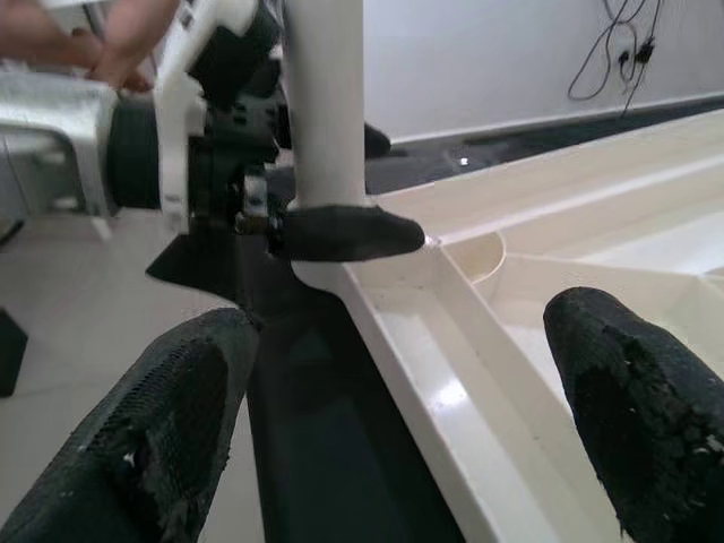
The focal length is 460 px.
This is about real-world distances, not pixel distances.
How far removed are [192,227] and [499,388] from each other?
159 mm

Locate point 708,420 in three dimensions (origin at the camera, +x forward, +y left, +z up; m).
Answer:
(0.057, -0.044, -0.019)

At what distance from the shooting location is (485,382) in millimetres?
195

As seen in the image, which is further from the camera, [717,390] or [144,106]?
[144,106]

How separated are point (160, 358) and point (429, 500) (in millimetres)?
165

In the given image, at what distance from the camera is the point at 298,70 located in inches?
8.65

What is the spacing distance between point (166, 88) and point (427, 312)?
0.536 ft

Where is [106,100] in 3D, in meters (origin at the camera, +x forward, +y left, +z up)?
(0.188, 0.103, 0.068)

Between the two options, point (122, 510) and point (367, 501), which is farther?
point (367, 501)

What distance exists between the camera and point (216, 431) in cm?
7.8

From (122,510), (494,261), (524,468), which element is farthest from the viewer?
(494,261)

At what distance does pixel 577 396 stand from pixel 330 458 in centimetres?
15.5

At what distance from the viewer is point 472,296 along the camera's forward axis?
21.3 cm

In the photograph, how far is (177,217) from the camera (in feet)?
0.670

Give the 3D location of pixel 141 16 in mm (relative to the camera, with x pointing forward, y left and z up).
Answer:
(880, 416, 479)

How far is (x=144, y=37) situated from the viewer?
35.73 inches

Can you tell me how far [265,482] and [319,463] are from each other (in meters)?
0.026

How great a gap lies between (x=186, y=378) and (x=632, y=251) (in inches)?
12.18

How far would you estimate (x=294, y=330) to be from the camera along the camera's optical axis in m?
0.270

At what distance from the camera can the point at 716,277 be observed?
216mm

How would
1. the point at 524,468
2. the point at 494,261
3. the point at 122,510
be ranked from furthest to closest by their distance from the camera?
the point at 494,261 → the point at 524,468 → the point at 122,510

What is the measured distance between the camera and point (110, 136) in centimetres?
18.9
